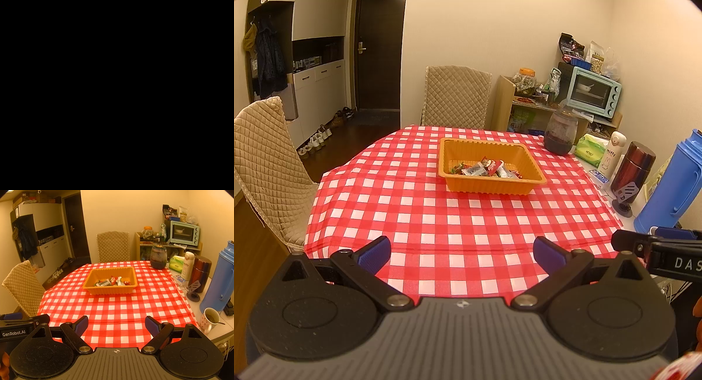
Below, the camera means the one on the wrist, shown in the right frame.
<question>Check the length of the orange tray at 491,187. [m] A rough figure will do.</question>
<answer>0.28 metres</answer>
